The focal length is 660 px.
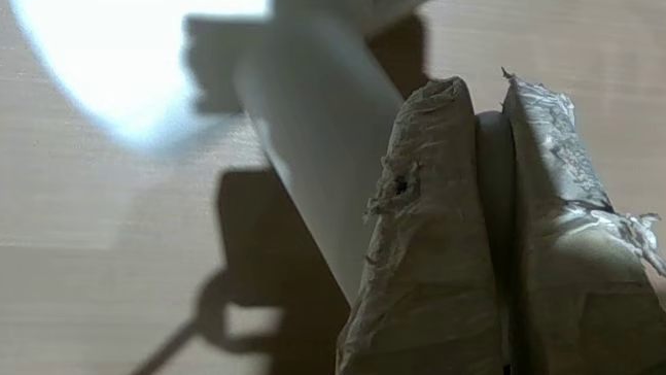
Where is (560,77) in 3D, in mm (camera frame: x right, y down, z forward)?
(83, -40, 229)

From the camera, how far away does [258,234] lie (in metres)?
0.242

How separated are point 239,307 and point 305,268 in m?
0.028

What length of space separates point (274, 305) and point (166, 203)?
0.054 metres

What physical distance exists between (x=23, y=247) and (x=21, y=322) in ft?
0.091

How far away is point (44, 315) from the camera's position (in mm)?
247

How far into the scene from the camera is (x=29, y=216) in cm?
23.6

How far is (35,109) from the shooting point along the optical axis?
22.5cm

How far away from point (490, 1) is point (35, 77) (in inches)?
5.91

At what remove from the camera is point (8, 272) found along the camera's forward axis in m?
0.242

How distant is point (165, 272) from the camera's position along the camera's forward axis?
0.802 feet

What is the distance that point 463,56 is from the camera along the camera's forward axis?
225mm

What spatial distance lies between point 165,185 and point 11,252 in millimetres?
55

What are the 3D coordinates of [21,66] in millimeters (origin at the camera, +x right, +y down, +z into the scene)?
(-97, -38, 220)

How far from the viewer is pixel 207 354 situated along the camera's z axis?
0.836 feet

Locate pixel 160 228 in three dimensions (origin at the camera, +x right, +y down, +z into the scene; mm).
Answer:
(-58, 13, 239)

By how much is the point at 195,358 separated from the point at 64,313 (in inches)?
1.85

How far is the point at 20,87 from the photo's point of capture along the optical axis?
22.2cm
